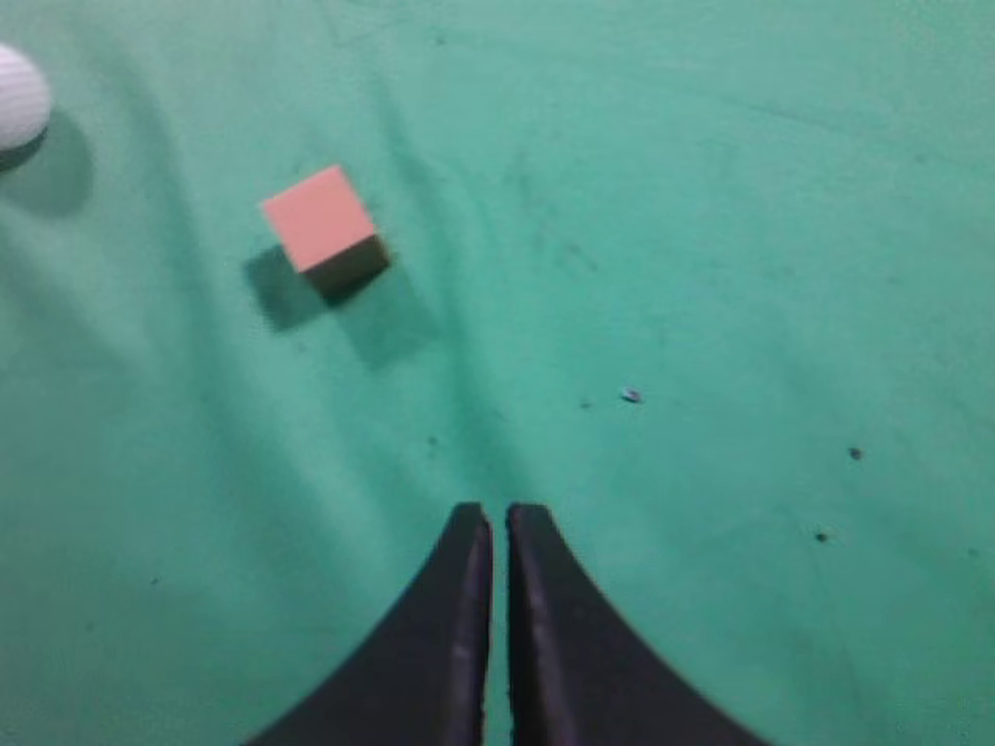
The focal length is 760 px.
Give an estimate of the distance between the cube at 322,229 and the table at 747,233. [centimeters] 16.0 centimeters
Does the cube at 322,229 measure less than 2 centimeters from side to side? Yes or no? No.
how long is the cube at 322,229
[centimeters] Estimated 4.5 centimeters.
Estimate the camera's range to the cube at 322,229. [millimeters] About 268 millimeters.
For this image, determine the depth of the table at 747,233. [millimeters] Roughly 295 millimeters from the viewpoint.
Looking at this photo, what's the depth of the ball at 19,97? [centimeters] That's 28.7 centimeters.
